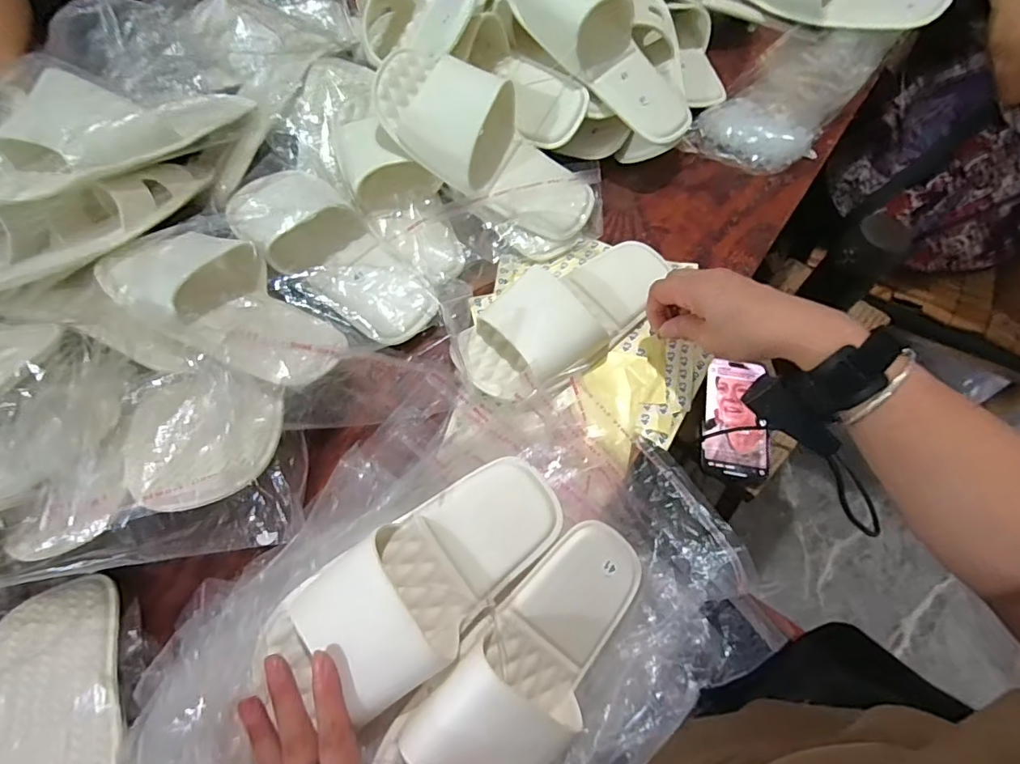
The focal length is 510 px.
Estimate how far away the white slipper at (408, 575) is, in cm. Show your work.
Edges: (310, 653), (548, 484)
Actual span parallel to the image plane ≈ 19.9 cm
Span in pixels = sqrt((548 - 310)^2 + (653 - 484)^2) = 292 px
Depth = focal length * actual span / span in pixels = 510 * 19.9 / 292 = 34.8 cm
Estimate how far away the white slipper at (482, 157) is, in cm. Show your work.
Edges: (376, 74), (593, 201)
Actual span parallel to the image plane ≈ 25.0 cm
Span in pixels = sqrt((593 - 376)^2 + (201 - 74)^2) = 251 px
Depth = focal length * actual span / span in pixels = 510 * 25.0 / 251 = 50.8 cm
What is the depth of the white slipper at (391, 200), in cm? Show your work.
Edges: (332, 134), (465, 262)
Actual span parallel to the image plane ≈ 18.8 cm
Span in pixels = sqrt((465 - 332)^2 + (262 - 134)^2) = 185 px
Depth = focal length * actual span / span in pixels = 510 * 18.8 / 185 = 51.8 cm
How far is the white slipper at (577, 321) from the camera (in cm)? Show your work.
Edges: (475, 387), (646, 245)
Actual span parallel to the image plane ≈ 20.5 cm
Span in pixels = sqrt((646 - 475)^2 + (387 - 245)^2) = 222 px
Depth = focal length * actual span / span in pixels = 510 * 20.5 / 222 = 47.1 cm
